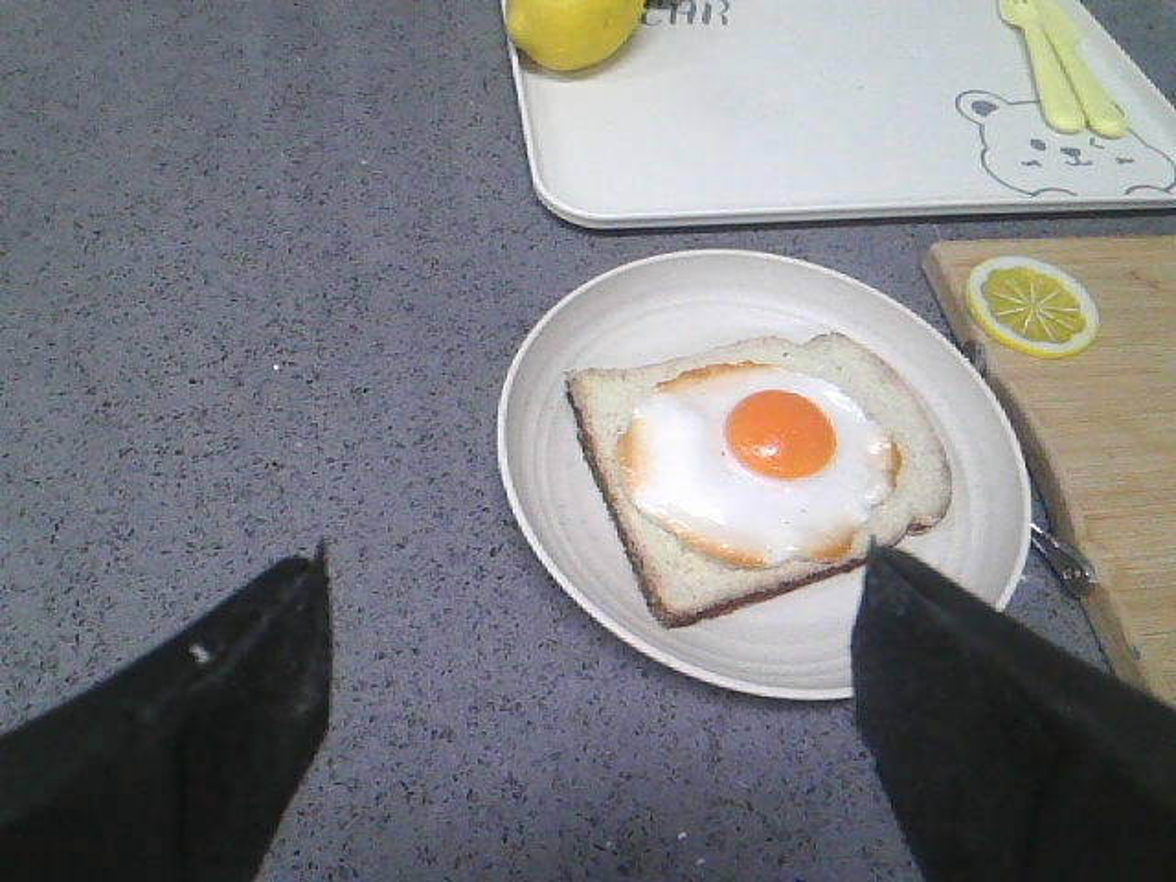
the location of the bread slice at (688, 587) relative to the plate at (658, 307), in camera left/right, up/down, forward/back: 0.1 inches right, 4.1 inches down and 3.4 inches back
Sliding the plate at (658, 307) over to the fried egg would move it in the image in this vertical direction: down.
